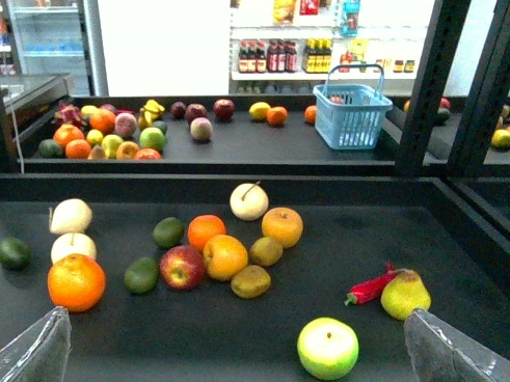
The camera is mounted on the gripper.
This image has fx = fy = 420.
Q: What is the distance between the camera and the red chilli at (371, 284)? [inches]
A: 28.5 inches
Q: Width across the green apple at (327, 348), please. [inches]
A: 3.2 inches
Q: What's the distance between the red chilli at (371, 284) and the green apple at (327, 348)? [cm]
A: 21.7 centimeters
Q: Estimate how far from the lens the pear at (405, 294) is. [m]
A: 0.658 meters
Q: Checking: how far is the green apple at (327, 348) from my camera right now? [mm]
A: 562 millimeters
